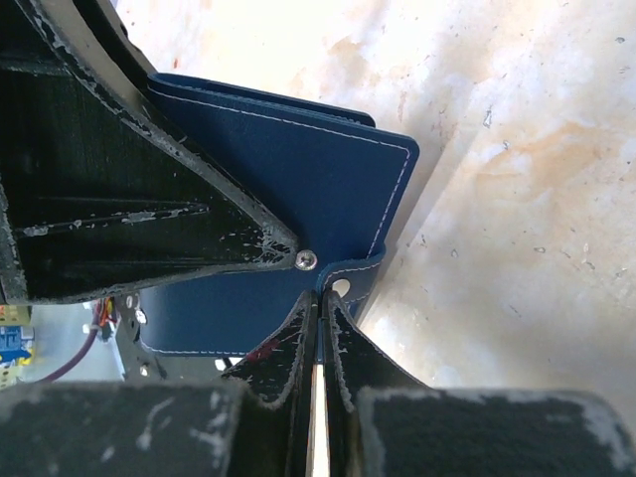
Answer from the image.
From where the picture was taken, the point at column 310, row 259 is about 15.0 cm away.
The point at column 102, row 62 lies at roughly 10.1 cm from the camera.
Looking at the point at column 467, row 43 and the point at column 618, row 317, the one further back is the point at column 467, row 43.
